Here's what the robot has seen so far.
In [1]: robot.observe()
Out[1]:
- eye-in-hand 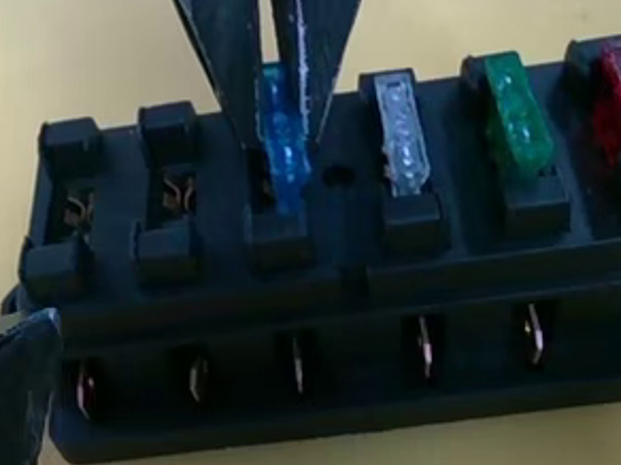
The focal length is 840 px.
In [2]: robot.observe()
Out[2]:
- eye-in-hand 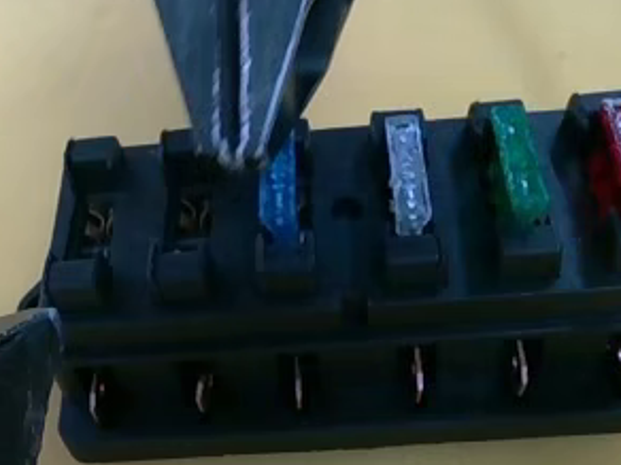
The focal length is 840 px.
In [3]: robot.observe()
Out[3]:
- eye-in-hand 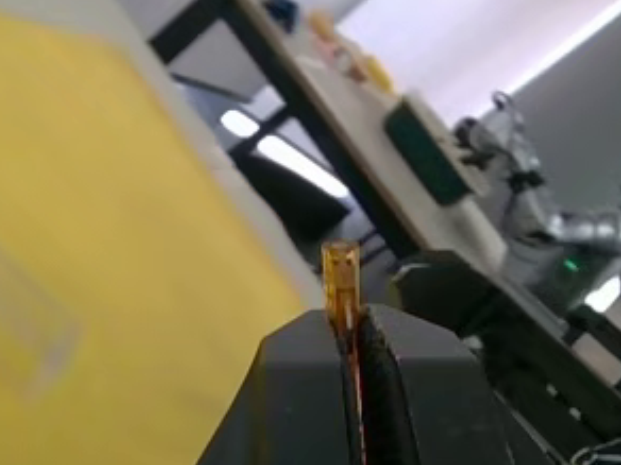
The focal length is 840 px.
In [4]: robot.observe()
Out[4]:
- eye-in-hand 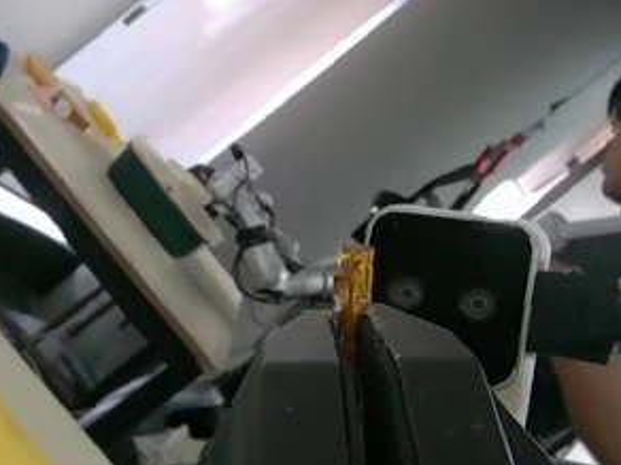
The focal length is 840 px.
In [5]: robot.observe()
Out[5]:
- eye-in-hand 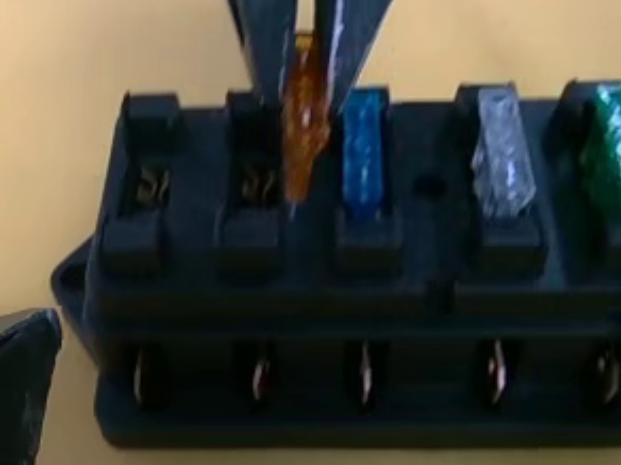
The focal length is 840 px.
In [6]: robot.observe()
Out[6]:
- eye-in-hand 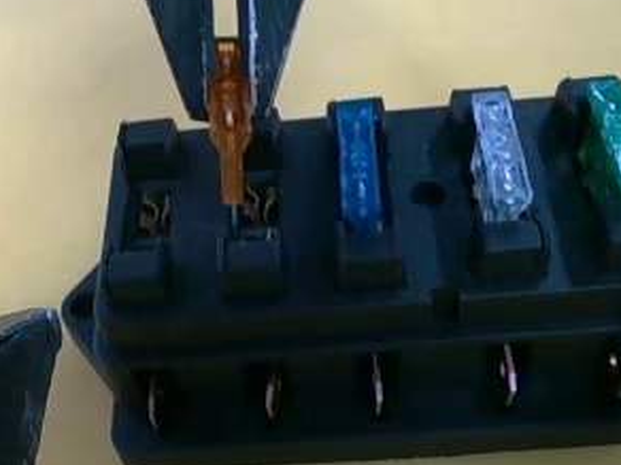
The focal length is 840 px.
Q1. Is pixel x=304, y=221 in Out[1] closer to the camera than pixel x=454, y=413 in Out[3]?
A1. nope

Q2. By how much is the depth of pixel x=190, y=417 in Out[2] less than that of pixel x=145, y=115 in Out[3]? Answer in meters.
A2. 0.579

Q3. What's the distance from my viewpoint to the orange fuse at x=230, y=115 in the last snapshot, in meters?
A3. 0.111

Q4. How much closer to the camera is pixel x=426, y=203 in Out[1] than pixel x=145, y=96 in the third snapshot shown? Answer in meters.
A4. 0.634

